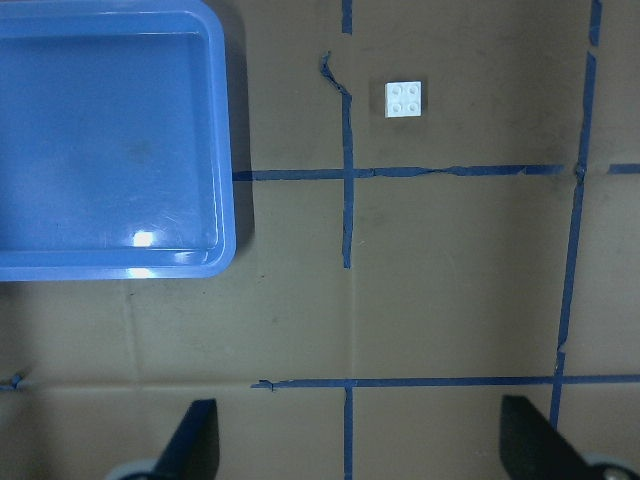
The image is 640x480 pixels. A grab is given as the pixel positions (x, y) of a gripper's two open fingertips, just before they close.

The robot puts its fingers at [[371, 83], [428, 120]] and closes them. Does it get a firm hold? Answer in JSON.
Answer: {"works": true}

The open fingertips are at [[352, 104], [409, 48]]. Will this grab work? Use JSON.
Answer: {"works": false, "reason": "slips"}

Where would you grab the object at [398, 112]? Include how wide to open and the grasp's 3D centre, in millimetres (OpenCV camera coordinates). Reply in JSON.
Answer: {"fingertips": [[374, 101], [428, 99]], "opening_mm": 52, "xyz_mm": [78, -137, 457]}

